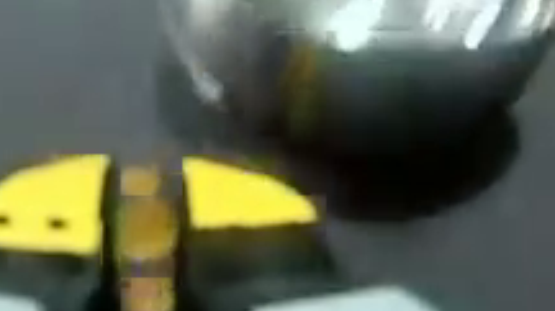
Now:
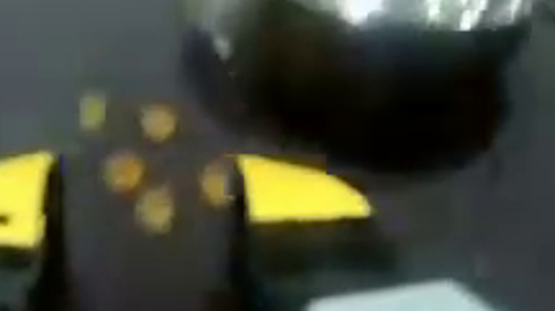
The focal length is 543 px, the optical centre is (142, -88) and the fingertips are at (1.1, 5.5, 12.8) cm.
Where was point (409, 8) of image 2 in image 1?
[413, 21]
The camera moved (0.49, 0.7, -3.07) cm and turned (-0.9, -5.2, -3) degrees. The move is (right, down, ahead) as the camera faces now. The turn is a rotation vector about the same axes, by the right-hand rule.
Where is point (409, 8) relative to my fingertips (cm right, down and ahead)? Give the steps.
Match in image 1: (413, 21)
Lens distortion: too large to triangulate
Estimated depth ≈ 29.7 cm
Right of the camera ≈ 16.2 cm
Down from the camera ≈ 5.9 cm
From the fingertips = (right, down, depth) − fingertips = (16.2, 5.9, 29.7) − (1.1, 5.5, 12.8) = (15.1, 0.4, 16.9) cm
Is that point where the fingertips would close? no
